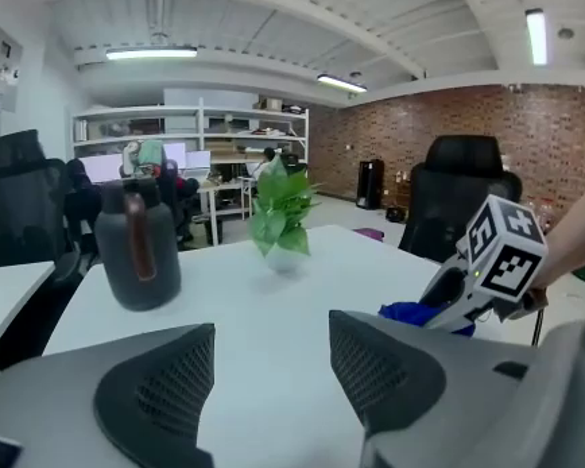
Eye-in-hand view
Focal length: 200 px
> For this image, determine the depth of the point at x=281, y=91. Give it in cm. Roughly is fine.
Seen from the camera, the point at x=281, y=91 lies at a depth of 352 centimetres.
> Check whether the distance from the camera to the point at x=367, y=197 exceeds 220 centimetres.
yes
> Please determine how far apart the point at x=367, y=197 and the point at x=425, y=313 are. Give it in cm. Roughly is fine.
The distance of the point at x=367, y=197 from the point at x=425, y=313 is about 438 centimetres.
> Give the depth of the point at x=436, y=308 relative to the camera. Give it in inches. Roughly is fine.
The point at x=436, y=308 lies at roughly 11 inches from the camera.
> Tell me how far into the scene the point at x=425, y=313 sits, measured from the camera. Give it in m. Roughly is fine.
From the lens, the point at x=425, y=313 is about 0.27 metres away.
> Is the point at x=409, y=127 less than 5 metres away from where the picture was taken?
yes
